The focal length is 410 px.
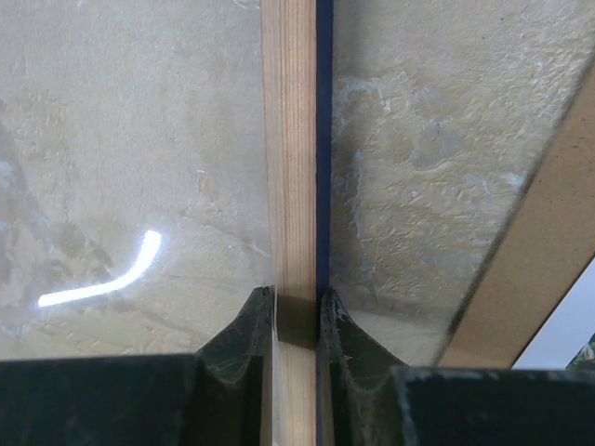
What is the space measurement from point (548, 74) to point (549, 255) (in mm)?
52

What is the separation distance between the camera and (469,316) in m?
0.134

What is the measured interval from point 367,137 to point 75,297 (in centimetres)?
16.5

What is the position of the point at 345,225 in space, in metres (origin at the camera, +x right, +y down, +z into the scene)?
(0.017, 0.001, 0.141)

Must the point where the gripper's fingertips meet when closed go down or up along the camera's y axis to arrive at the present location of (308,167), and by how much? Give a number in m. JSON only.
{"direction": "up", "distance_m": 0.044}

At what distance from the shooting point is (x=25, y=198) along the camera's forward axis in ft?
0.609

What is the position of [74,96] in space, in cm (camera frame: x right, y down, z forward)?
(-8.6, -4.9, 15.6)

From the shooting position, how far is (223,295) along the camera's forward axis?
170 mm

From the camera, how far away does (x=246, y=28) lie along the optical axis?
0.126 m

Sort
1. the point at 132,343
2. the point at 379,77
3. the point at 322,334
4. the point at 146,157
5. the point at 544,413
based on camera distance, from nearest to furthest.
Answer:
the point at 544,413 < the point at 322,334 < the point at 379,77 < the point at 146,157 < the point at 132,343

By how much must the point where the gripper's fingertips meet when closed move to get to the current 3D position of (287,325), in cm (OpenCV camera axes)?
(-0.4, 0.6, -1.3)

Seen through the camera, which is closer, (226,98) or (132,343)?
(226,98)

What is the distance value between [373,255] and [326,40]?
0.233 feet

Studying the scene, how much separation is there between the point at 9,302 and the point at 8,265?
2.6 cm

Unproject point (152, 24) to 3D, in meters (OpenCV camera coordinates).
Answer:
(-0.049, -0.066, 0.136)

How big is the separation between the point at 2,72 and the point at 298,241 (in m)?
0.141

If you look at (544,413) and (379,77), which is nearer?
(544,413)

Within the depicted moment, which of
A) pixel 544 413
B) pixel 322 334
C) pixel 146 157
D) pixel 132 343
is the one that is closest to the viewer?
pixel 544 413

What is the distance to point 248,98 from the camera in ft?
0.441

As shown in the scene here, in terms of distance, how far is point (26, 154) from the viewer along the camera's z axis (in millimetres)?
175

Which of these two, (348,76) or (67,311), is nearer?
(348,76)

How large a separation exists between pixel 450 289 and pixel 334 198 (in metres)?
0.051

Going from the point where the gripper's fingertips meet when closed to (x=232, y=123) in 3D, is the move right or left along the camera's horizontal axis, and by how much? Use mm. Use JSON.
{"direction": "left", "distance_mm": 23}

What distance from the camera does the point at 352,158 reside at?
0.430 ft

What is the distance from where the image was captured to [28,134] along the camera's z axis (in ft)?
0.561

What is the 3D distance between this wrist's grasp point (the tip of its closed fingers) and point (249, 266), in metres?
0.025

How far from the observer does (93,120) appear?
158 millimetres
